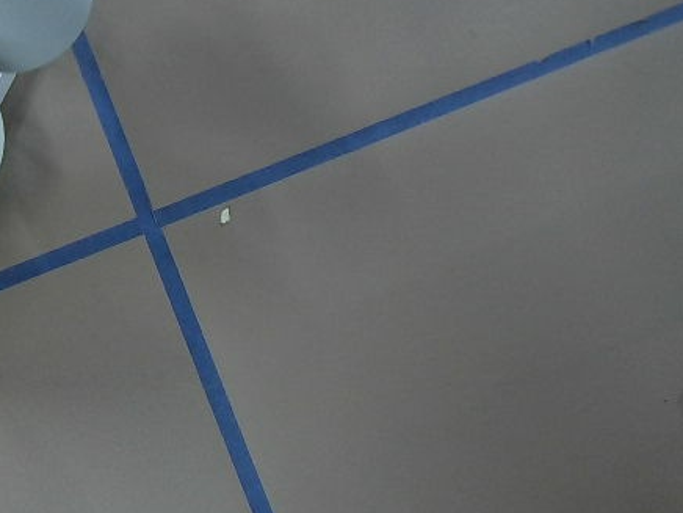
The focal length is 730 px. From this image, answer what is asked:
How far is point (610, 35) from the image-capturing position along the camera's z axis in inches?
16.49

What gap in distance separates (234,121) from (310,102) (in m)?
0.044

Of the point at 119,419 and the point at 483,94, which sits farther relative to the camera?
the point at 483,94

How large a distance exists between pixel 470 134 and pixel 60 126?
0.224 meters

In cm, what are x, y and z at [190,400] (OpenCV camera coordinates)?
(-7.9, 7.5, 38.1)

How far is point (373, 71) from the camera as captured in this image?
0.404 m

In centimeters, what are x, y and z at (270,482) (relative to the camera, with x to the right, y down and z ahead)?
(-3.7, 11.7, 38.2)

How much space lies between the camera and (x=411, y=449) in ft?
1.280

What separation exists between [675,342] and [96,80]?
1.140ft

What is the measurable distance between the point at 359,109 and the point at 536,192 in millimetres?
108

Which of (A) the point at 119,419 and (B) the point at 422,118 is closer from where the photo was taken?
(A) the point at 119,419

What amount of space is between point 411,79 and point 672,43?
15.4 cm

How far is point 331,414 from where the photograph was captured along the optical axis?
387 millimetres

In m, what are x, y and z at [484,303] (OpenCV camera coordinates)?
(0.078, 0.025, 0.400)

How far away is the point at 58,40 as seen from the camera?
0.306 meters

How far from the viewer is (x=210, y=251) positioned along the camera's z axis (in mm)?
388

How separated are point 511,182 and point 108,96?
22.6 cm

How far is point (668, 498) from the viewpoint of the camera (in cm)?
40.1

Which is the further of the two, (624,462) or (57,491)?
(624,462)

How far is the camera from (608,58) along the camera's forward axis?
41.8 centimetres

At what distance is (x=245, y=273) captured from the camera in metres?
0.389
